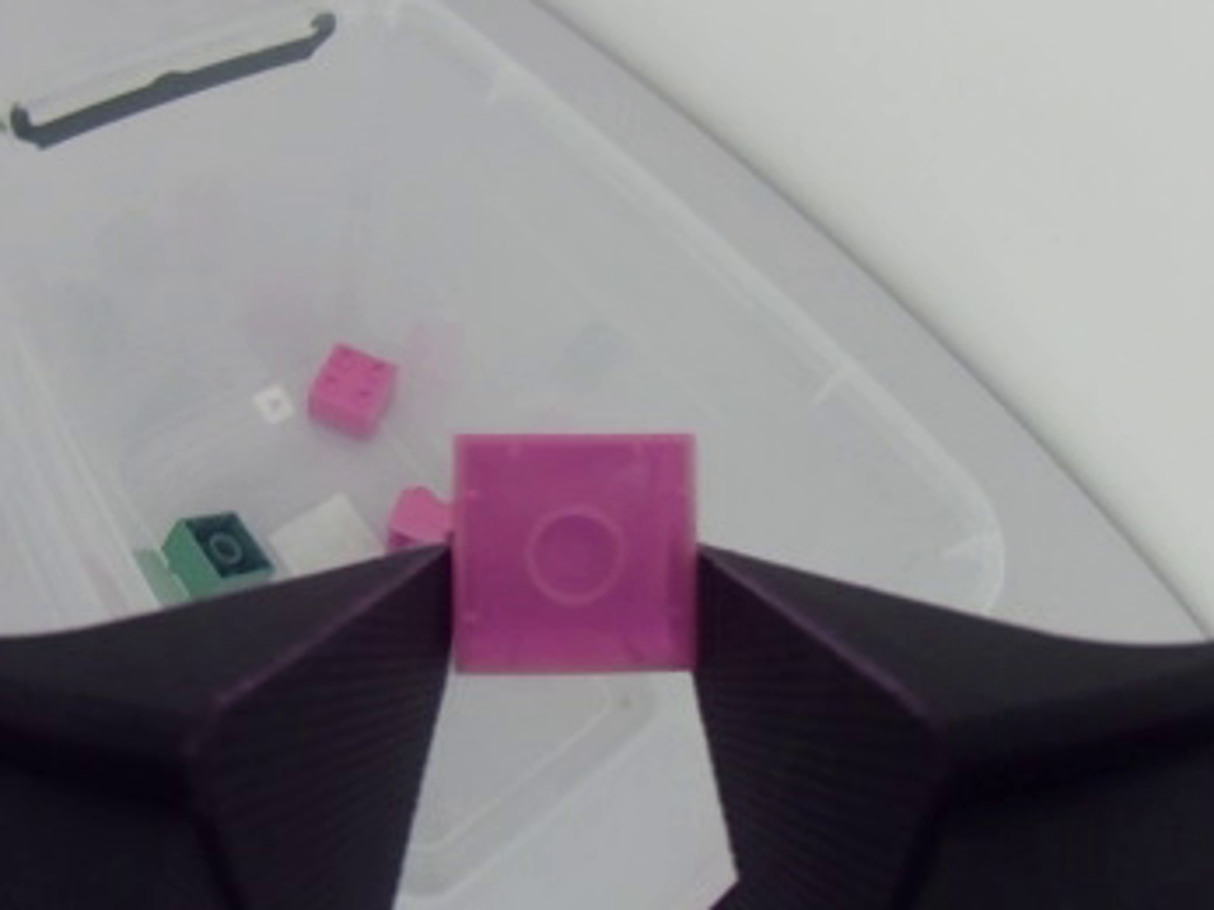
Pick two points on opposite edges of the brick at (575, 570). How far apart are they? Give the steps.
Physical span: about 3.0 cm
Edge pixels: (575, 435), (575, 670)
Span in the image = 670 - 435 = 235 px
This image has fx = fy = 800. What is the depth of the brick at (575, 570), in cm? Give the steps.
Distance from the camera = focal length * physical span / span in the image = 800 * 3.0 / 235 = 10.2 cm
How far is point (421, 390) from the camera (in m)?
0.352
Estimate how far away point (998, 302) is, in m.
0.469
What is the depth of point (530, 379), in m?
0.293
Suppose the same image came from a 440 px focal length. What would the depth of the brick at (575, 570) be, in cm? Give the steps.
Distance from the camera = focal length * physical span / span in the image = 440 * 3.0 / 235 = 5.6 cm
